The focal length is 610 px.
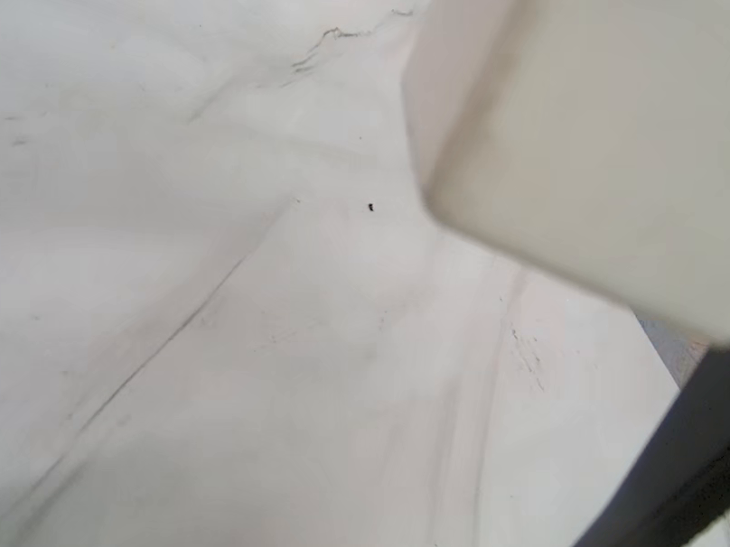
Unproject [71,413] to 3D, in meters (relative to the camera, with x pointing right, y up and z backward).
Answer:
(-0.069, -0.031, -0.137)

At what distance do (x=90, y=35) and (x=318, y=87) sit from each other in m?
0.14

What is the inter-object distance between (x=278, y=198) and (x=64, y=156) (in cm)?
9.0

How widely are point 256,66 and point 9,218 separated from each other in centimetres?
16.3

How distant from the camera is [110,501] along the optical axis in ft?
0.44

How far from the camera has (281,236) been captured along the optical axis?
0.23 m

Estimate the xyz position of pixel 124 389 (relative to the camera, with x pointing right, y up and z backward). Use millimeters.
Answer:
(-61, -27, -150)

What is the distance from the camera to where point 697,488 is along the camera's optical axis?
0.301 feet

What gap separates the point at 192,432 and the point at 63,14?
0.14 meters

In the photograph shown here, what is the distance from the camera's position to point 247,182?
23.4 cm

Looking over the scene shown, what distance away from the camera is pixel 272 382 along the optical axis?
191 mm

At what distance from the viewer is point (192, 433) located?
0.522 feet

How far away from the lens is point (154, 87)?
22.0 centimetres

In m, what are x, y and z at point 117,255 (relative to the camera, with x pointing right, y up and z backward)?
(-0.071, 0.005, -0.169)

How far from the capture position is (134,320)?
0.533ft

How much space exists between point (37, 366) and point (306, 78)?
224mm

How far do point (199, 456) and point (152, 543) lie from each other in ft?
0.08

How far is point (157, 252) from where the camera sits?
0.594 feet
